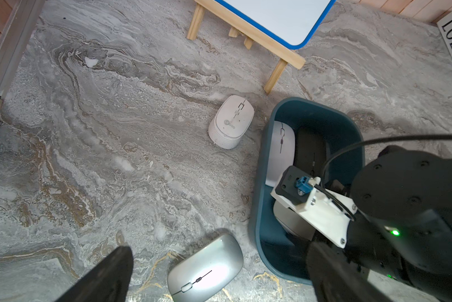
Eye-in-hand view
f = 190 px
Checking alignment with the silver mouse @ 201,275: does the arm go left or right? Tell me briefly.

To reach the silver mouse @ 201,275, the hand has to go left.

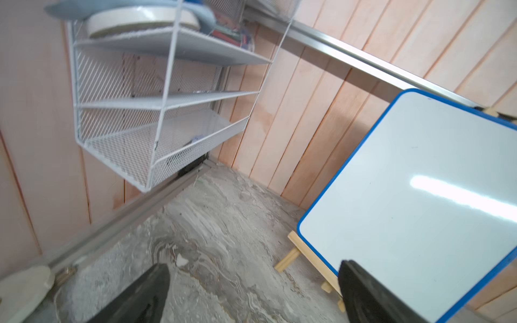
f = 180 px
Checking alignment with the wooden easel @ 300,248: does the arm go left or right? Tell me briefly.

To reach the wooden easel @ 300,248, the hand has to go right.

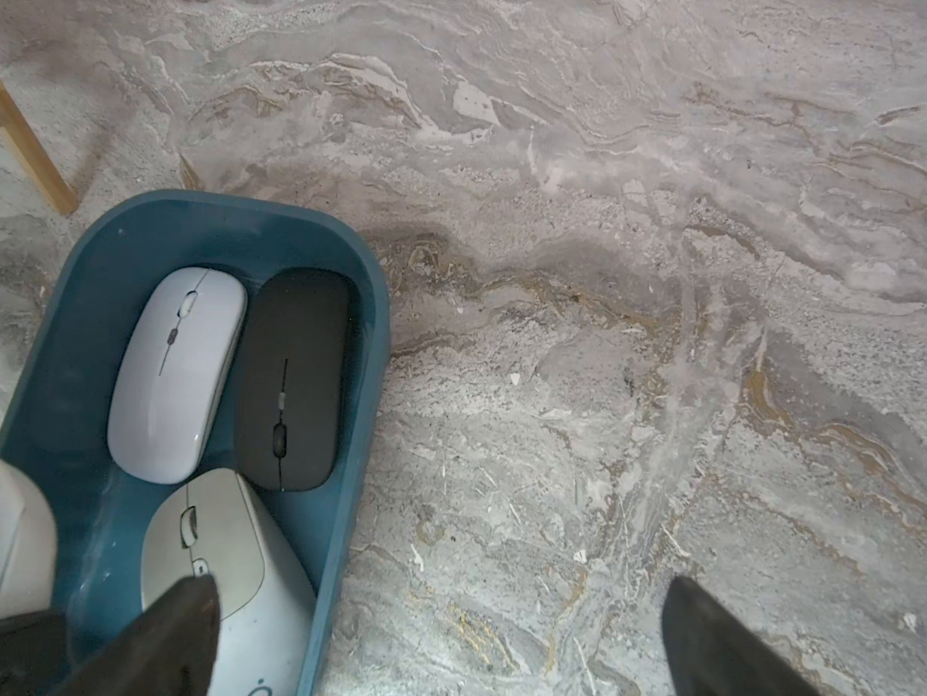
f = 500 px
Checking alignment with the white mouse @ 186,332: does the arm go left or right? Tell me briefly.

To reach the white mouse @ 186,332, the hand has to go left.

